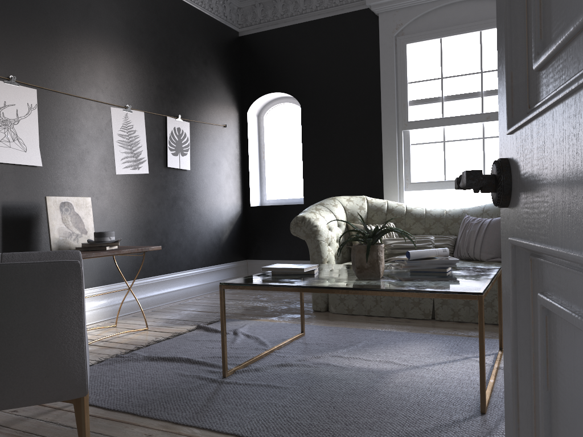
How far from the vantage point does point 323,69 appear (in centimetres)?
652

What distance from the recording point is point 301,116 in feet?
21.9

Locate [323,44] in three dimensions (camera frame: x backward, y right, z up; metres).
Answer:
(-6.51, 0.41, 2.37)

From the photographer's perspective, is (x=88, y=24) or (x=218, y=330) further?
(x=88, y=24)

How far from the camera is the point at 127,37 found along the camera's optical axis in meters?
5.16

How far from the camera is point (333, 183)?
257 inches

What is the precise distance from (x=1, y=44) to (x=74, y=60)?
0.69m

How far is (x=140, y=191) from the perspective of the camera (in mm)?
5302

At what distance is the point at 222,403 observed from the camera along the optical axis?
256cm

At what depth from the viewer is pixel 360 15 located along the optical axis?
627cm

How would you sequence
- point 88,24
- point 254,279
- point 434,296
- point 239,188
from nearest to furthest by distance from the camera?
point 434,296 < point 254,279 < point 88,24 < point 239,188

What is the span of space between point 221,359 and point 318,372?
2.34 ft

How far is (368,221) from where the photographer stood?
5.53 meters

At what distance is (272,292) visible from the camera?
20.4 feet

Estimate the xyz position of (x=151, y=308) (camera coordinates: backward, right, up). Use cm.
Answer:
(-536, -148, -84)

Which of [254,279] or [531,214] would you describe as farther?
[254,279]

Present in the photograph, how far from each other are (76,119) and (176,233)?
1714mm

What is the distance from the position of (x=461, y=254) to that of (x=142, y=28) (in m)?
4.03

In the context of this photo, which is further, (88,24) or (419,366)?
(88,24)

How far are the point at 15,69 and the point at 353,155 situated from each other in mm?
3820

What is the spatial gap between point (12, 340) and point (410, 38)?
539 cm

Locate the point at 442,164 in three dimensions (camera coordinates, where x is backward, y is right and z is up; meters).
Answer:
(-5.87, 1.75, 0.75)

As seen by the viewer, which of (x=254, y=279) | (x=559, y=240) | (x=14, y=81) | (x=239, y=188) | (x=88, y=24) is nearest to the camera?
(x=559, y=240)
